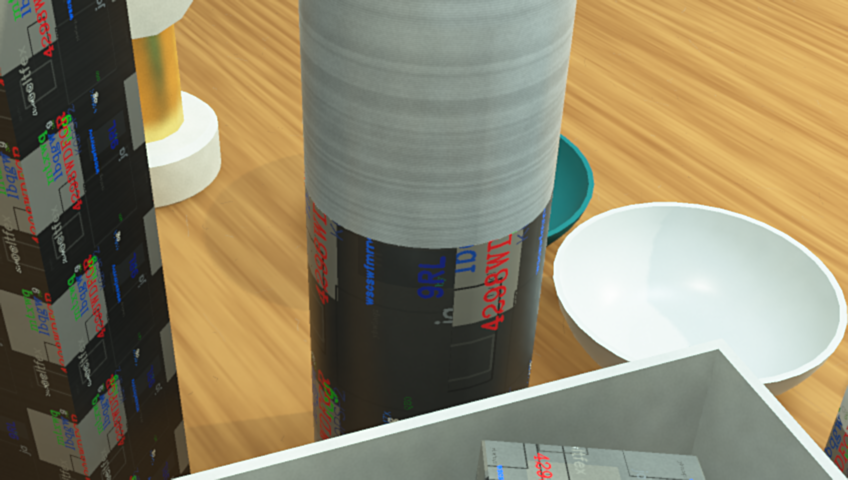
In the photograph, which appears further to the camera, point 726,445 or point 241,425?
point 241,425

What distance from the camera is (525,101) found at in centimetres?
33.5

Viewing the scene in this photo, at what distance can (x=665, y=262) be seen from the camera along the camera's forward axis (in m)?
0.582

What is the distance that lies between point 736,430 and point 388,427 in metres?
0.122

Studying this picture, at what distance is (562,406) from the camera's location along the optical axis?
1.185 feet

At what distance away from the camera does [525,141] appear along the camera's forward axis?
1.129 feet

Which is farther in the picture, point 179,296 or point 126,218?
point 179,296

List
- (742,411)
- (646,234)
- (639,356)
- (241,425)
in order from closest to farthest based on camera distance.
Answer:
1. (742,411)
2. (241,425)
3. (639,356)
4. (646,234)

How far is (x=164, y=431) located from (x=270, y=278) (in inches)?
6.28

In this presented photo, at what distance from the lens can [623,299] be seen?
0.571 meters

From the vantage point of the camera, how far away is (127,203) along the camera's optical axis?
372mm

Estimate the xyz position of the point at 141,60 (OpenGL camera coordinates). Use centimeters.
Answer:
(-15.3, 9.7, -59.6)

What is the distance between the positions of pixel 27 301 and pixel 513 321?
6.42 inches

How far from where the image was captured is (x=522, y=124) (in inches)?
13.35

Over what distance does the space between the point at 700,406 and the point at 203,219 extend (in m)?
0.334

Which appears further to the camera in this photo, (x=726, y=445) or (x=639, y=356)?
(x=639, y=356)

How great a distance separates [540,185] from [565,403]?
0.072m

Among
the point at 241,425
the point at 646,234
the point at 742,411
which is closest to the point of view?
the point at 742,411

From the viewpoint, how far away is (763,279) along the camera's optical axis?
56.5 cm

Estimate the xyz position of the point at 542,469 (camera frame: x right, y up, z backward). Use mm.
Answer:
(34, -66, -316)

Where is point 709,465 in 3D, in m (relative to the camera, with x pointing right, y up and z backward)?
(0.102, -0.081, -0.395)

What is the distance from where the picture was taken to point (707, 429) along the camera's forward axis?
391 mm

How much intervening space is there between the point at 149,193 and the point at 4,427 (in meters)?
0.100
